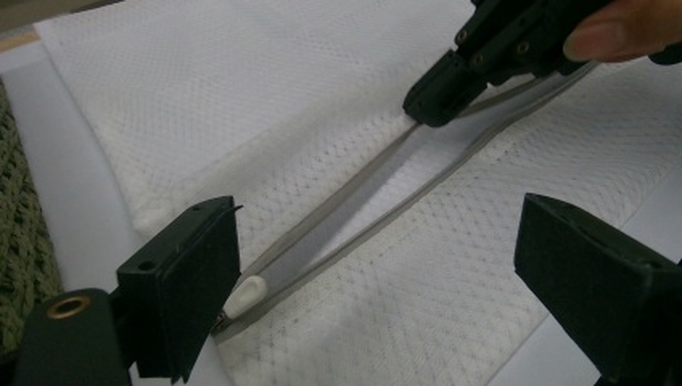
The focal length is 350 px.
Which is farther out, the surface at column 115, row 190 or the surface at column 660, row 259?
the surface at column 115, row 190
Which is farther out, the surface at column 658, row 217 or the surface at column 562, row 110?
the surface at column 562, row 110
Which is farther out, the surface at column 414, row 312 or the surface at column 462, row 32?
the surface at column 462, row 32
Camera distance of the surface at column 655, row 78? No need to be exact.
approximately 0.23 meters
Distance, the surface at column 660, row 259 to the surface at column 658, row 217? No need to be exact.
approximately 0.15 meters
